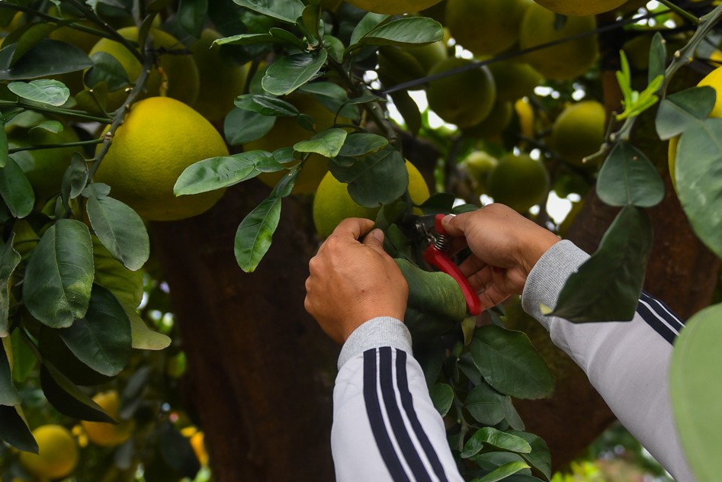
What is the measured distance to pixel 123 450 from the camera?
2340mm

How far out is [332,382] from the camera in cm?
173

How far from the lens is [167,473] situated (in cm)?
217

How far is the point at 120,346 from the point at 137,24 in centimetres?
41

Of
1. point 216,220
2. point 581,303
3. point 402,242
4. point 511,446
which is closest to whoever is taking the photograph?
point 581,303

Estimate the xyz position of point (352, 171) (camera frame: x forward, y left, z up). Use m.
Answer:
(1.01, 0.01, 0.07)

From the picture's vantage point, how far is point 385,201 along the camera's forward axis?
1.02 m

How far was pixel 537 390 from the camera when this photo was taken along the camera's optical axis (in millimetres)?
1021

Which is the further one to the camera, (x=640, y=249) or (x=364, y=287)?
(x=364, y=287)

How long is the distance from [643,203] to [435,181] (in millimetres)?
1334

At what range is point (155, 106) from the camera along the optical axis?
1.15m

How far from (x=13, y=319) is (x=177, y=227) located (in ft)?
2.42

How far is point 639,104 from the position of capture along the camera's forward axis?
28.6 inches

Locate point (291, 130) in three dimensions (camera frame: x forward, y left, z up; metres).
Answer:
(1.24, 0.09, 0.14)

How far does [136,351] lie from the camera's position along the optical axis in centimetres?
247

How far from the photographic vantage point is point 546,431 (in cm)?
160

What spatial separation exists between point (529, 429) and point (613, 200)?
93cm

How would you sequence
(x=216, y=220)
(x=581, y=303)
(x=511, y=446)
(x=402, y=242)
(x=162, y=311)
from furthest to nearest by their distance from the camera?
(x=162, y=311) > (x=216, y=220) > (x=402, y=242) > (x=511, y=446) > (x=581, y=303)

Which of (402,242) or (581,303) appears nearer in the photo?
(581,303)

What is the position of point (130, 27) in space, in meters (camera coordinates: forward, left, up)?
(1.37, 0.31, 0.29)

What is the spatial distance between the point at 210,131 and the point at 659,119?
1.89 ft

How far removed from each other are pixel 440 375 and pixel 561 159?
118cm
